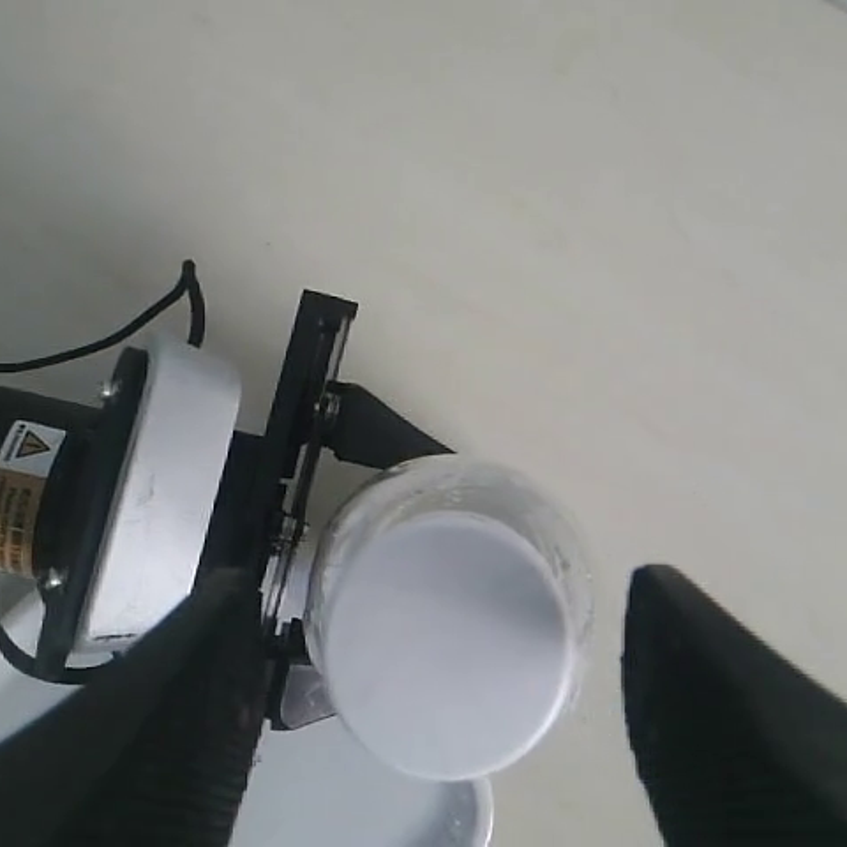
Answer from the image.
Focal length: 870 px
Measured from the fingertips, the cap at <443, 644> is 0.005 m away.
